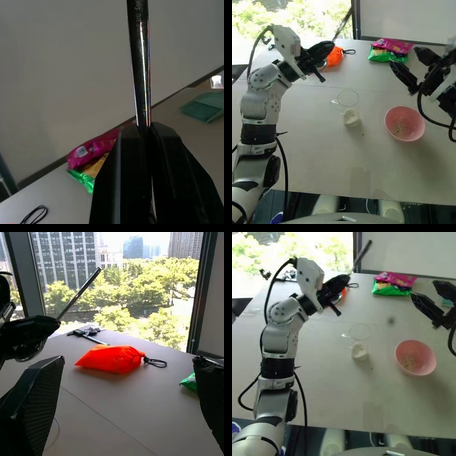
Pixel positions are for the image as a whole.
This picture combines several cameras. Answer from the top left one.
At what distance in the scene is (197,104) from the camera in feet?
2.303

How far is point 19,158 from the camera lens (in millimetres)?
704

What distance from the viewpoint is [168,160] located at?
0.067 metres

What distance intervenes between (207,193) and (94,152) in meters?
0.498

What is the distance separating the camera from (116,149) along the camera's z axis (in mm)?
74

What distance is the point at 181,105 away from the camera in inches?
29.54

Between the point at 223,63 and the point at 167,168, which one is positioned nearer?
the point at 167,168

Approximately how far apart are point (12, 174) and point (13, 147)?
0.089 m

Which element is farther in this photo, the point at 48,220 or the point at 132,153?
the point at 48,220

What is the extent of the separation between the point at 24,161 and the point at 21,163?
1.1cm

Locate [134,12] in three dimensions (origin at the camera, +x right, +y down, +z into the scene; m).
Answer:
(0.010, -0.042, 0.092)

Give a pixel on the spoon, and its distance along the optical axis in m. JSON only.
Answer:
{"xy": [139, 59], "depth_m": 0.093}

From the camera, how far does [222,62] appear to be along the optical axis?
3.993 ft

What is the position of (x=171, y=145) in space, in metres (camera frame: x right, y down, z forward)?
(0.020, 0.011, 0.072)

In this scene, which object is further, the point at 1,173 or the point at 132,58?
the point at 1,173

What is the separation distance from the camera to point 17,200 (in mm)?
515

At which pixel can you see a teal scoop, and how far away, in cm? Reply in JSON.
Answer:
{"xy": [209, 107], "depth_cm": 65.6}

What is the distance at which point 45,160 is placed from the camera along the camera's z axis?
2.460 feet
